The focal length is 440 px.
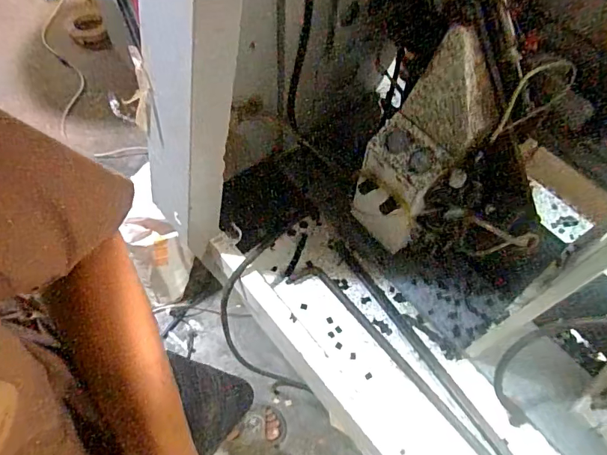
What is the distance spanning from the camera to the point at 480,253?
39.87 inches

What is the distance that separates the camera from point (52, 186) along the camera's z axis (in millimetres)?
323

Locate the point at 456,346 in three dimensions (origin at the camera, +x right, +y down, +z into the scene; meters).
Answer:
(0.343, 0.268, 0.980)

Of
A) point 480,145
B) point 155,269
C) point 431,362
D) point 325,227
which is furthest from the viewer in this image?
point 155,269

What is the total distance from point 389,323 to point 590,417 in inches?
17.11

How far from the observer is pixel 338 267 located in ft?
3.516

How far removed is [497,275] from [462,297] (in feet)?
0.316

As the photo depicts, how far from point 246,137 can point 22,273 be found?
32.92 inches

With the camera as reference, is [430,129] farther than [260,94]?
No

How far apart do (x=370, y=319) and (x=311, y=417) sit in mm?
625

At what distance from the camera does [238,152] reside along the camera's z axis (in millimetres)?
1134

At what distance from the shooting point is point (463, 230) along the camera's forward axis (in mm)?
994

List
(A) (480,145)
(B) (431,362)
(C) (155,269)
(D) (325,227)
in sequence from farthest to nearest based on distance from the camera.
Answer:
(C) (155,269)
(D) (325,227)
(B) (431,362)
(A) (480,145)

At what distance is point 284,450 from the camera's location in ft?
4.648

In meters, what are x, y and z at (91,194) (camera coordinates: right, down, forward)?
(-0.170, -0.027, 0.350)

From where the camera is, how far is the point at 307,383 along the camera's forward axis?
150.0 cm

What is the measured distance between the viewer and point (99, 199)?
0.358 m

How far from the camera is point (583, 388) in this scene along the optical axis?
0.913 metres

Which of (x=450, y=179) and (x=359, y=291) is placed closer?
(x=450, y=179)

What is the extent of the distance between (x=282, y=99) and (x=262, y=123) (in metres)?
0.078

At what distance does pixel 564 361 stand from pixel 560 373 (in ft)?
0.087

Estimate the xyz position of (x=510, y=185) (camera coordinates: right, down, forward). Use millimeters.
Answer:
(437, -89, 921)

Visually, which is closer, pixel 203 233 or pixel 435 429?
pixel 435 429
